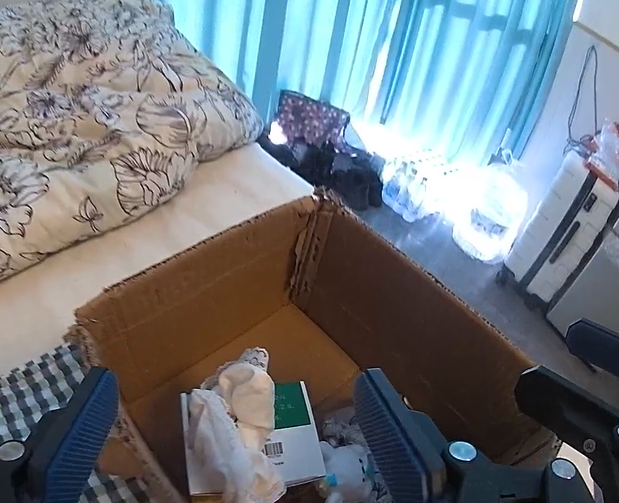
Question: Taking the spot at pixel (144, 435) as the closer one, how much farther is the spot at pixel (39, 45)?
Answer: Approximately 15.8 cm

Question: camera to the spot at pixel (454, 467) distance pls
Answer: Approximately 7.5 cm

Question: What distance is the spot at pixel (70, 301) from the camera at?
Answer: Approximately 35.8 cm

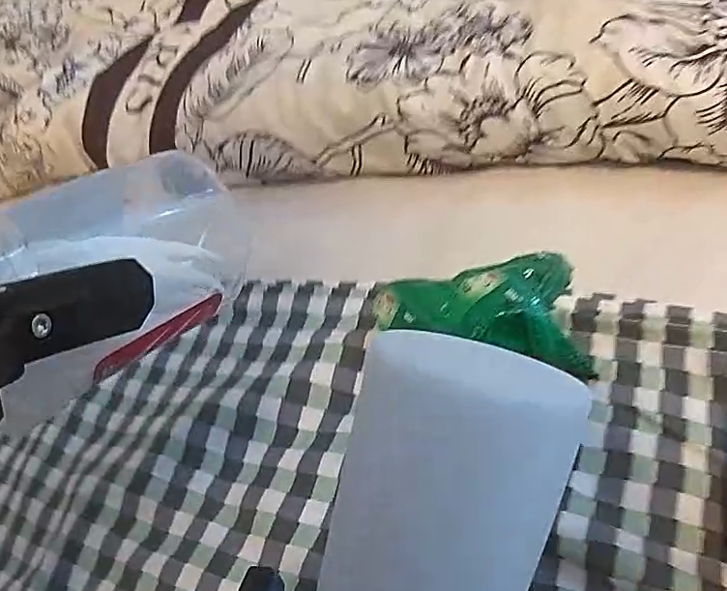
Question: camera to the spot at pixel (428, 357) distance pls
Answer: Approximately 8.4 cm

Question: What distance is the spot at pixel (212, 587) from the camera at?
Answer: Approximately 18.8 cm

